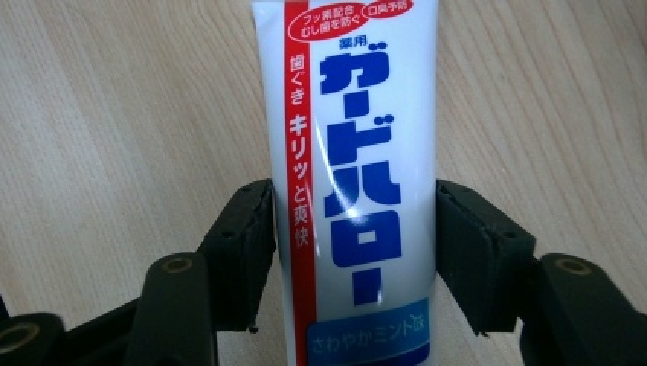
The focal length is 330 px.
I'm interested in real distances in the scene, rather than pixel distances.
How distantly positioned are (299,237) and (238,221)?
2.1 centimetres

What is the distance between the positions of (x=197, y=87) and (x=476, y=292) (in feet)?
0.345

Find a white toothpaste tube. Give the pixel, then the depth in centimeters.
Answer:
(359, 153), 8.9 centimeters

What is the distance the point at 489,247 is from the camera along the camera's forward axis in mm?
64

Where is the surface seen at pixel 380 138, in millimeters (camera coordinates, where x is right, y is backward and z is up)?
(16, -90, 12)

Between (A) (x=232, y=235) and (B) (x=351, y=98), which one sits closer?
(A) (x=232, y=235)

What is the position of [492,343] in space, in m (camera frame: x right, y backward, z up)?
(0.058, -0.112, -0.055)

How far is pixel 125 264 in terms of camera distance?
115mm

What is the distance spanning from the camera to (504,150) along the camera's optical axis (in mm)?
113

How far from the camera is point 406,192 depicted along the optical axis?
0.084 meters

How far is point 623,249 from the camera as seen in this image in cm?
11.2

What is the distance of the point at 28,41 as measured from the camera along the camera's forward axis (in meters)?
0.117

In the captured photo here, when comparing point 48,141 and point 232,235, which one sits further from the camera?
point 48,141

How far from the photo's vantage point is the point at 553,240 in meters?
0.112

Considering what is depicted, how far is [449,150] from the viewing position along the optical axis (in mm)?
114

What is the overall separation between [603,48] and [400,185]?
0.094 metres

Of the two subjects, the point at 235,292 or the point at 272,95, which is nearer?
the point at 235,292

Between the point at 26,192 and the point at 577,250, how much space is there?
0.192 metres
